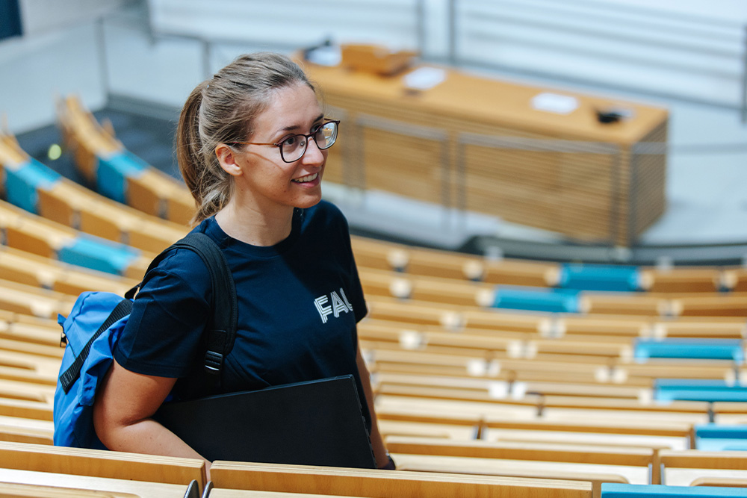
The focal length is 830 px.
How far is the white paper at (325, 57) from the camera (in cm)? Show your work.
Edge pixels: (305, 57), (341, 55)
Actual size ≈ 38.9 cm
Size in pixels = √((341 - 305)² + (57 - 55)²) = 36 px
Distance = focal length × actual size / size in pixels = 830 × 38.9 / 36 = 896.9 cm
